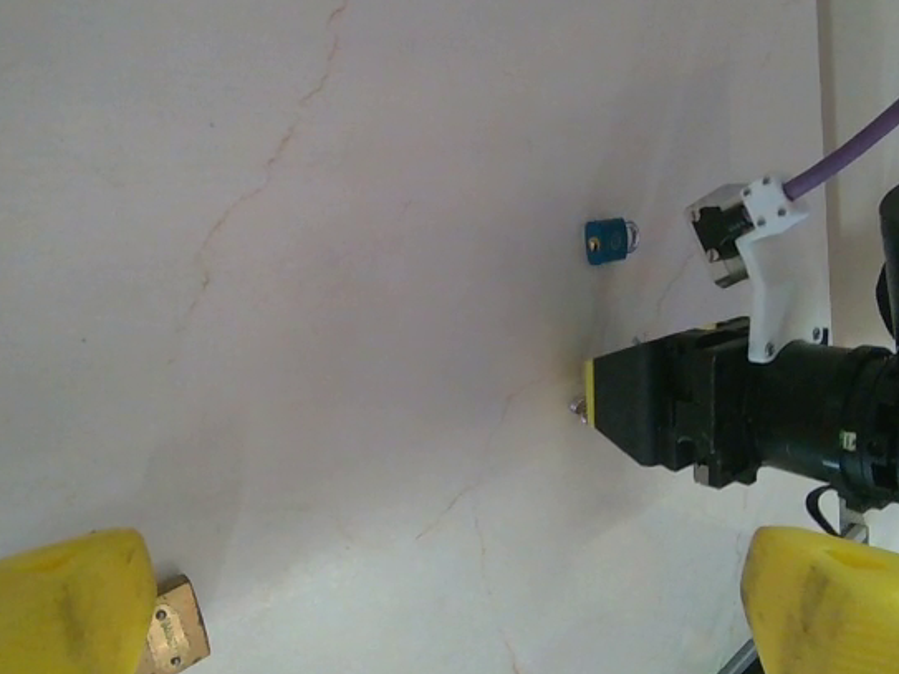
If the arms must not cross, with one working from the image's left and the other from its right, which object goes to the left arm, the blue padlock at (613, 240) or the brass padlock at (173, 636)?
A) the blue padlock B) the brass padlock
=> B
If the photo were read like a map with north at the top, which of the blue padlock at (613, 240) or the brass padlock at (173, 636) would be further south?
A) the blue padlock B) the brass padlock
=> B
Which direction, left or right as seen in the image, should the brass padlock at (173, 636) be nudged to get it farther from the blue padlock at (613, 240)?
A) left B) right
=> A
Ranking the objects by how close they appear to the image's bottom edge, closest first, does the blue padlock at (613, 240) rank above the brass padlock at (173, 636)?
A) no B) yes
=> A
With only the camera's flash lighting them and equally reflective surfaces, which should I tell someone will look brighter, the brass padlock at (173, 636) or the blue padlock at (613, 240)?
A) the blue padlock B) the brass padlock
=> B
Raising the minimum range of a depth filter until one of the blue padlock at (613, 240) or the brass padlock at (173, 636) is dropped, which goes first?
A) the blue padlock B) the brass padlock
=> B
